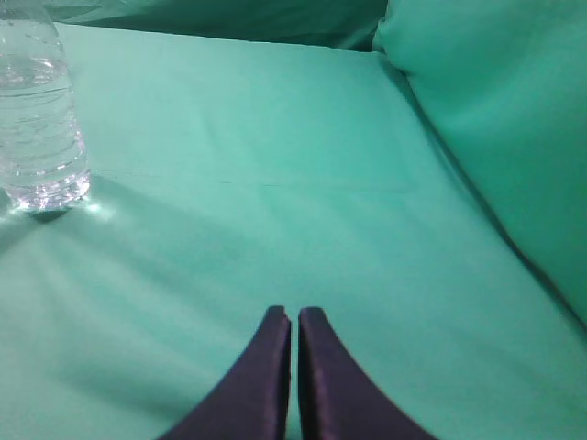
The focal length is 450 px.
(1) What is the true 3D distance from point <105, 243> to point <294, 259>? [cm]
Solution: 13.3 centimeters.
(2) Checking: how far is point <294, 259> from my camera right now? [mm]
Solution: 319 millimeters.
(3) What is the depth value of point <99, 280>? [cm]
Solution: 29.0 centimeters.
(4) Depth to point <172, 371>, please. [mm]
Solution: 246 millimeters.
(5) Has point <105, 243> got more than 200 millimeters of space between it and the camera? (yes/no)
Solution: Yes.
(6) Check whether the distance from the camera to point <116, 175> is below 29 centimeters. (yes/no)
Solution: No.
